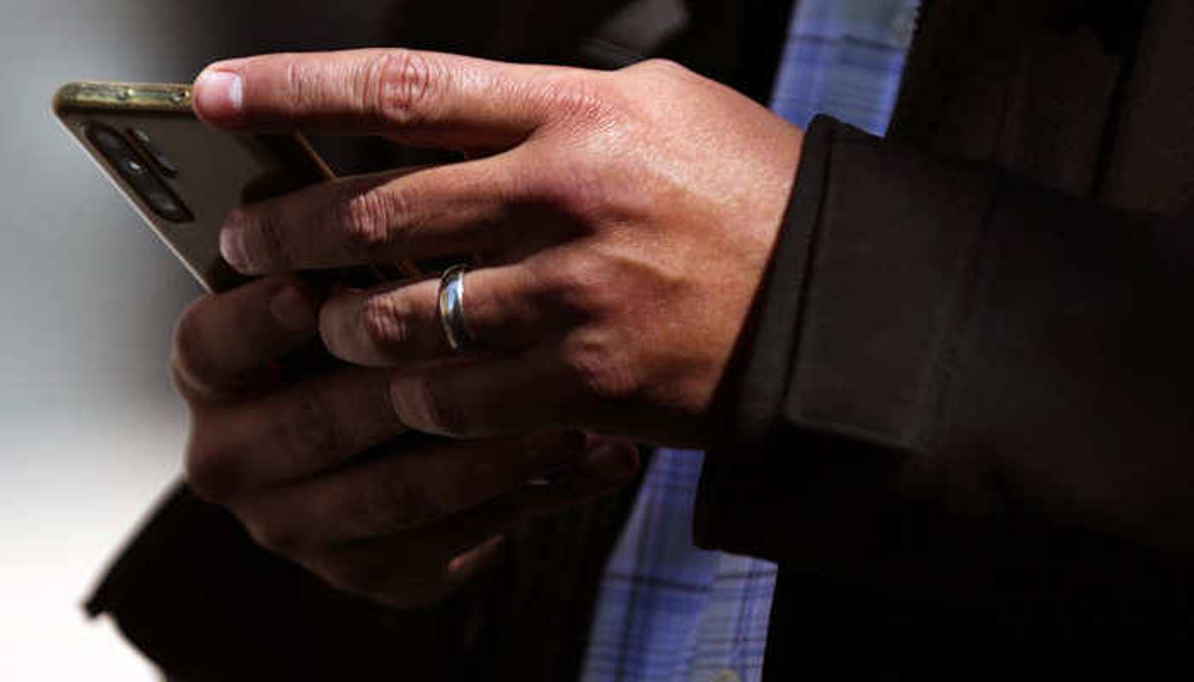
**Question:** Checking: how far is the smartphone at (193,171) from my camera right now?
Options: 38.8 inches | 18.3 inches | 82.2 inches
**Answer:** 18.3 inches

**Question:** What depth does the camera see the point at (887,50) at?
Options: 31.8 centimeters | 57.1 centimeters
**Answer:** 57.1 centimeters

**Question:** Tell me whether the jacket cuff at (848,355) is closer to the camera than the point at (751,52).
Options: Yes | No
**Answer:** Yes

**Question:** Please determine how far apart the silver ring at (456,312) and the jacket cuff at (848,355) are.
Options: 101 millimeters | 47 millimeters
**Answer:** 101 millimeters

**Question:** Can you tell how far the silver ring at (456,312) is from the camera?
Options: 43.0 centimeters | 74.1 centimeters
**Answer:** 43.0 centimeters

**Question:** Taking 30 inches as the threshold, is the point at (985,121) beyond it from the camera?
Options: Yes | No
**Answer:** No

